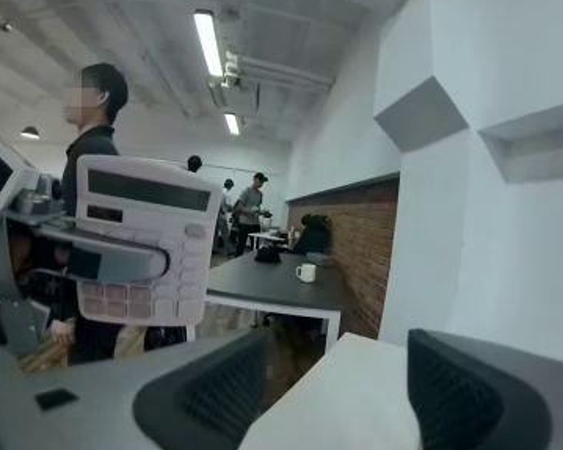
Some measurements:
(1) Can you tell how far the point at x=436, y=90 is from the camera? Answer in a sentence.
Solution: It's 0.56m away.
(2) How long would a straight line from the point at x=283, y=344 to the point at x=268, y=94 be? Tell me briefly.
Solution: Looks like 3.80m.
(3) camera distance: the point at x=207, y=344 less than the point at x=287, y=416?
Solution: Yep
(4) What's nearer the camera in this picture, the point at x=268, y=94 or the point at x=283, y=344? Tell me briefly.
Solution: Going with the point at x=283, y=344.
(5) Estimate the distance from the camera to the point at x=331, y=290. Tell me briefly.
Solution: Depth: 1.25m.
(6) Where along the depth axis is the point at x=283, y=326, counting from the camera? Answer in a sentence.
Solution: That's 2.35m.
